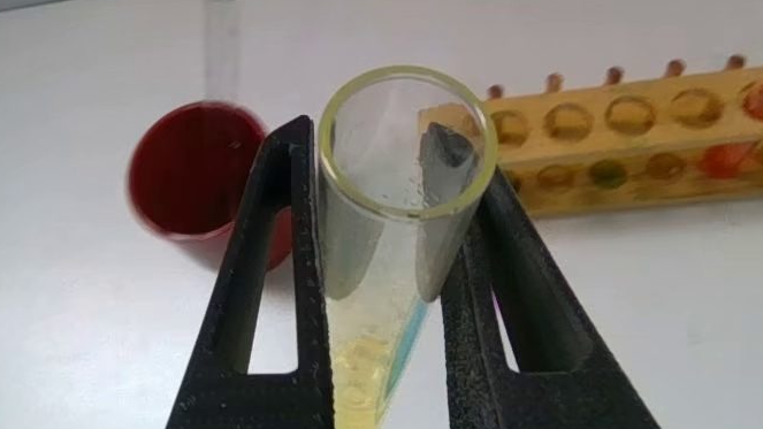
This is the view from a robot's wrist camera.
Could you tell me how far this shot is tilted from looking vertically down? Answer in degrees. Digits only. 23
